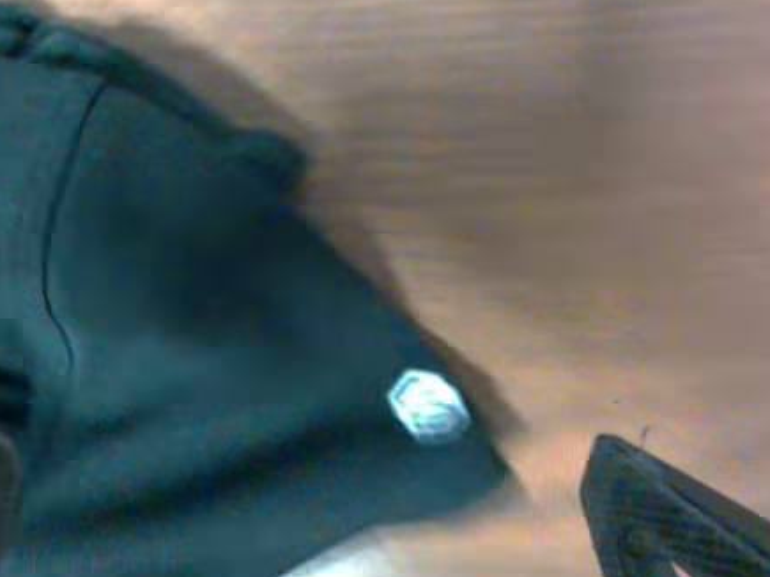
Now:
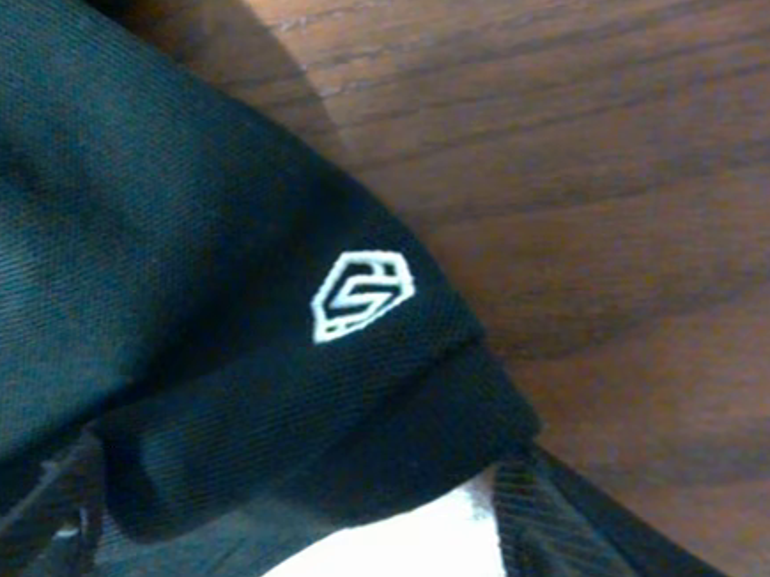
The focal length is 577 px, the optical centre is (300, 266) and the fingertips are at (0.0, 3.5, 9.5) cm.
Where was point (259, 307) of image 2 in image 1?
[366, 397]
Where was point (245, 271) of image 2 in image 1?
[357, 379]
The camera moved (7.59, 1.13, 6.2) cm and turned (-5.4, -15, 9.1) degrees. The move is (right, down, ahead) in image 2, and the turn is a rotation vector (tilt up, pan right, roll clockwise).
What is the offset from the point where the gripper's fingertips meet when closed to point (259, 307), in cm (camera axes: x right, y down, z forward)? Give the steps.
In image 1: (366, 397)
Lens distortion: small
With the camera's turn undone = (366, 397) rotated by (5.4, 15, -9.1) degrees = (542, 323)
Shift in x = 542 - 259 = 283 px
Pixels from centre = 542 - 300 = 242 px
Depth = (focal length * move right - pixels from centre * move ahead) / shift = (577 * 7.59 - 242 * 6.2) / 283 = (4379.43 - 1500.4) / 283 = 2879.03 / 283 = 10.2 cm
Right of the camera = (x - centre x) * depth / focal length = (259 - 300) * 10.2 / 577 = -0.7 cm
Down from the camera = (y - centre y) * depth / focal length = (307 - 266) * 10.2 / 577 = 0.7 cm
Offset = (right, down, depth) - fingertips = (-0.7, 0.7, 10.2) - (0.0, 3.5, 9.5) = (-0.7, -2.8, 0.7) cm
Between the fingers? no
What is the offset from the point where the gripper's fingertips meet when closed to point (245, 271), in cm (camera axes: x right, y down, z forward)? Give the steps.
In image 1: (357, 379)
Lens distortion: small
With the camera's turn undone = (357, 379) rotated by (5.4, 15, -9.1) degrees = (529, 306)
Shift in x = 529 - 245 = 284 px
Pixels from centre = 529 - 300 = 229 px
Depth = (focal length * move right - pixels from centre * move ahead) / shift = (577 * 7.59 - 229 * 6.2) / 284 = (4379.43 - 1419.8) / 284 = 2959.63 / 284 = 10.4 cm
Right of the camera = (x - centre x) * depth / focal length = (245 - 300) * 10.4 / 577 = -1.0 cm
Down from the camera = (y - centre y) * depth / focal length = (271 - 266) * 10.4 / 577 = 0.1 cm
Offset = (right, down, depth) - fingertips = (-1.0, 0.1, 10.4) - (0.0, 3.5, 9.5) = (-1.0, -3.4, 0.9) cm
Between the fingers? no
